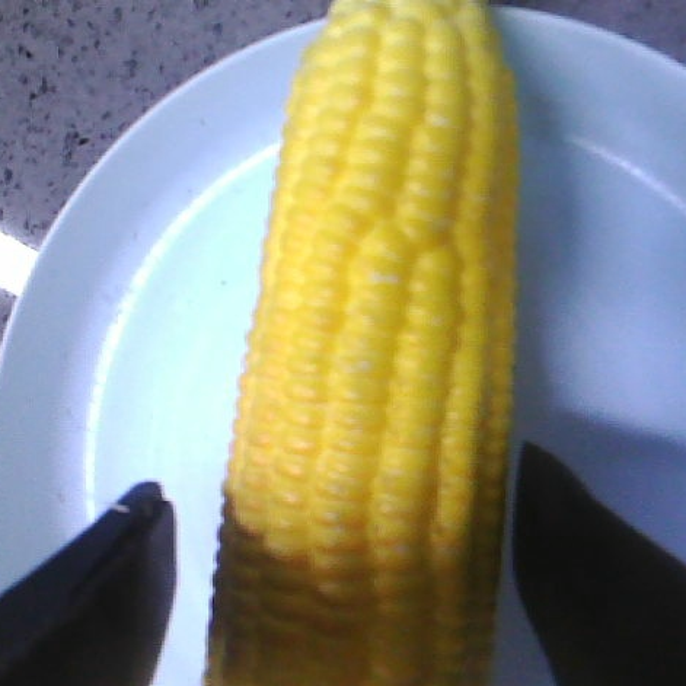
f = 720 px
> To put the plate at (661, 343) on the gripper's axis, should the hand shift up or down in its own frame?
up
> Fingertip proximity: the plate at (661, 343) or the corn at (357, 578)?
closer: the corn
